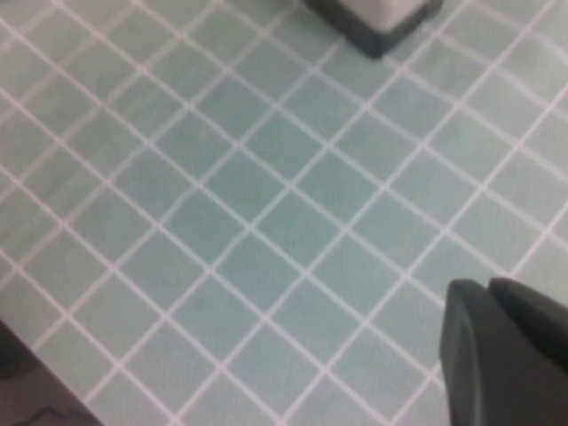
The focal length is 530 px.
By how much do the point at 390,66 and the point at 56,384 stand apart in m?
0.304

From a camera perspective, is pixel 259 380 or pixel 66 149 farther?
pixel 66 149

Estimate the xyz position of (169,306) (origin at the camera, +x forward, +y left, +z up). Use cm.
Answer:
(33.8, 6.8, -5.5)

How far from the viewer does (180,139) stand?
372 millimetres

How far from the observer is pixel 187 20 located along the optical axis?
401mm

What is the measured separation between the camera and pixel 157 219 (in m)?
0.356

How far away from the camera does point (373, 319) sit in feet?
1.082

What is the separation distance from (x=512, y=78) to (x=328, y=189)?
0.152 metres

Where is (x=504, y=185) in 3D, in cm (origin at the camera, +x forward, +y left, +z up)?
(35.3, -14.9, 2.2)

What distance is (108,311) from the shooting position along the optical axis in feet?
1.112

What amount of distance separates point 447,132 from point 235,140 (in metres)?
0.145

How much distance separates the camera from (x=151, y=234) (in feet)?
1.157

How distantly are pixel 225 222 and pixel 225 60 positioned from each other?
12.2 cm

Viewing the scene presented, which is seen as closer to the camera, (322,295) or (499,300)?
(499,300)

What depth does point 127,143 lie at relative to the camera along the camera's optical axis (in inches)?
14.68

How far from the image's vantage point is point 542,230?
1.125 feet

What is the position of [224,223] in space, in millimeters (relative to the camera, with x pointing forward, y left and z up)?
(353, 34, -3)

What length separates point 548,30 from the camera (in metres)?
0.386

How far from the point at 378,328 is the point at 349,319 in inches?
0.73

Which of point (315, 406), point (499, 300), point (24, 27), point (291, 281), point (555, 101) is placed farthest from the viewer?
point (24, 27)

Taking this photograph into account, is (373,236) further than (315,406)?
Yes

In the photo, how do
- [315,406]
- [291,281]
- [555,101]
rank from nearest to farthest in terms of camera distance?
1. [315,406]
2. [291,281]
3. [555,101]

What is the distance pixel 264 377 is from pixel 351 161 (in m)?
0.152
